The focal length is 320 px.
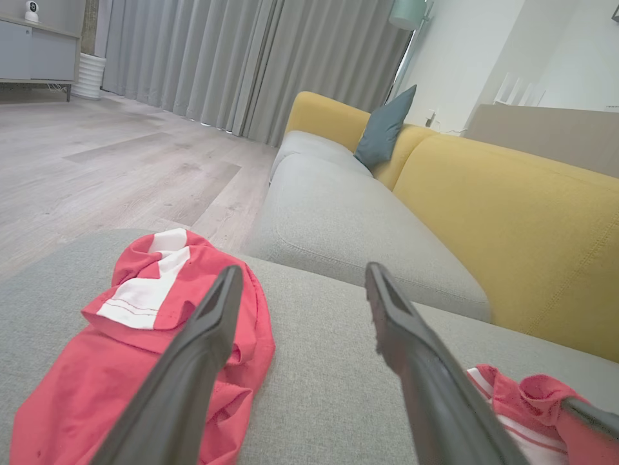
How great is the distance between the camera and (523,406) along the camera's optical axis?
267 millimetres

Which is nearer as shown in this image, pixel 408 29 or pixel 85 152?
pixel 85 152

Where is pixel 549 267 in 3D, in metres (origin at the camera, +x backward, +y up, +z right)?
(-0.668, -0.075, 0.512)

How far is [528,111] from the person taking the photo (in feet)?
4.469

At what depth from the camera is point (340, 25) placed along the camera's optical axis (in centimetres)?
331.1

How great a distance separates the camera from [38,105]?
209.8 cm

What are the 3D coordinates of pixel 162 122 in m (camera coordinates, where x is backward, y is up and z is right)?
(-2.901, 1.014, -1.355)

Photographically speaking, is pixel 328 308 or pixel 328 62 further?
pixel 328 62

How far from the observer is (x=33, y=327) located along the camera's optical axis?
244 mm

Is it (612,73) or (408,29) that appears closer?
(612,73)

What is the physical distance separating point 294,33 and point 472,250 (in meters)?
3.255

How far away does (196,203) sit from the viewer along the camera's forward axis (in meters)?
1.484

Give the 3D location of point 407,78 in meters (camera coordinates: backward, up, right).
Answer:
(-3.122, 1.493, 0.949)

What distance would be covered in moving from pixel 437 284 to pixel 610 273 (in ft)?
1.075

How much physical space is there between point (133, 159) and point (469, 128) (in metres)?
1.891

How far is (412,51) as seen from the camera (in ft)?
10.502

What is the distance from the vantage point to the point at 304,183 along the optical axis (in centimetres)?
101.2

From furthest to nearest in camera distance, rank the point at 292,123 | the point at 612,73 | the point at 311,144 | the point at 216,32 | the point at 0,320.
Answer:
the point at 216,32, the point at 292,123, the point at 311,144, the point at 612,73, the point at 0,320

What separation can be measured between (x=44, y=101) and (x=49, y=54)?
13.24 inches

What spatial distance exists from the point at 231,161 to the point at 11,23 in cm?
149.2

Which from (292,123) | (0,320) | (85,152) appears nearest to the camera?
(0,320)

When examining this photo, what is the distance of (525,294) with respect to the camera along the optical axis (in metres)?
0.702

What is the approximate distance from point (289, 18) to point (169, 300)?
147.73 inches
